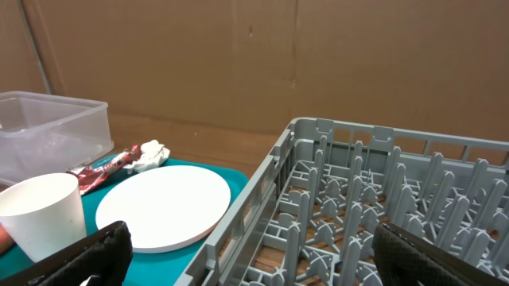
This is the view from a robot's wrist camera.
Q1. The plate near (170,202) needs to end up where the red wrapper near (91,175) is; how far left/right, up/down and forward/back should it go by the camera's axes?
[1] right 0.14 m / up 0.04 m / forward 0.02 m
[2] right 0.14 m / down 0.04 m / forward 0.02 m
[3] left 0.14 m / up 0.04 m / forward 0.02 m
[4] left 0.14 m / down 0.04 m / forward 0.02 m
A1. [3] left 0.14 m / up 0.04 m / forward 0.02 m

Q2. left or right: gripper position relative to the teal tray near (156,269) in the image?
[1] left
[2] right
A2. [2] right

Q3. On the screen, which way vertically is the red wrapper from the teal tray near (156,269)? Up or down?
[1] down
[2] up
A3. [2] up

